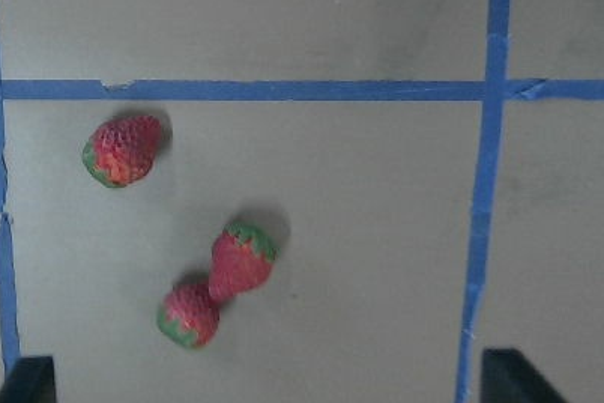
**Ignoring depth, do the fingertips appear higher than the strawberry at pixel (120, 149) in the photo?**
no

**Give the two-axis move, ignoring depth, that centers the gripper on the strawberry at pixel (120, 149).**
left 5.5 centimetres, up 2.7 centimetres

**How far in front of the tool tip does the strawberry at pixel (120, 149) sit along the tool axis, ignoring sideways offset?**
16.1 centimetres

